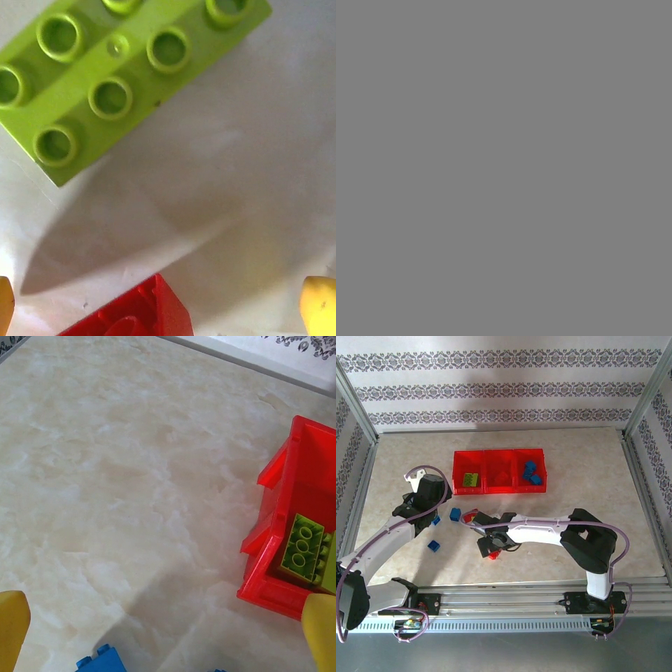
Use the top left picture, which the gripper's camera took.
Question: Which way is the red brick at pixel (119, 327) from the fingertips, left or right, and how far? Round it.
Answer: 0.01 meters to the left

Question: Which way is the lime brick at pixel (111, 81) from the fingertips, left or right, and how far? Round it.
Answer: 0.01 meters to the left

Question: wrist camera vertical offset from the tool axis to the lime brick at pixel (111, 81)
A: 0.06 meters up
B: 0.06 meters down
Answer: A

